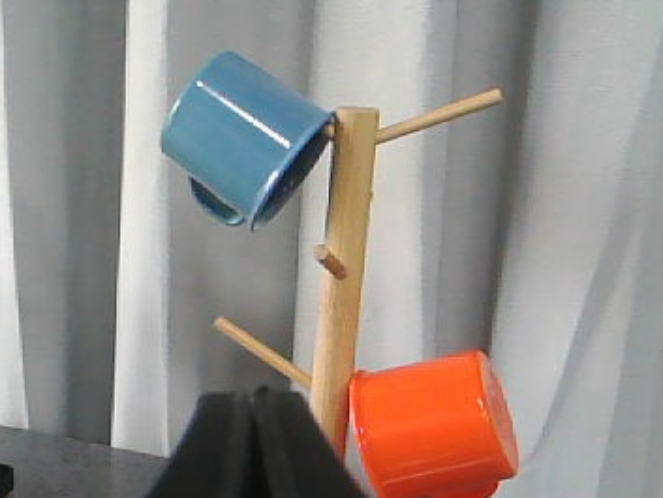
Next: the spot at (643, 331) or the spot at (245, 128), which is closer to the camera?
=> spot at (245, 128)
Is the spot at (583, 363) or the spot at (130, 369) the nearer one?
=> spot at (583, 363)
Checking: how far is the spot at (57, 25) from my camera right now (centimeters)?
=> 64.6
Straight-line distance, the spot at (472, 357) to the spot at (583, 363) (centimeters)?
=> 13.9
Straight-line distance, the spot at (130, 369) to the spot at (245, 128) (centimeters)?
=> 29.7
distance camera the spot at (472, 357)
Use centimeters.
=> 49.0
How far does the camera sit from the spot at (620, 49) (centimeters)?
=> 54.5
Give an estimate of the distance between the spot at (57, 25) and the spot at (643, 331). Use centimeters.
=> 44.1
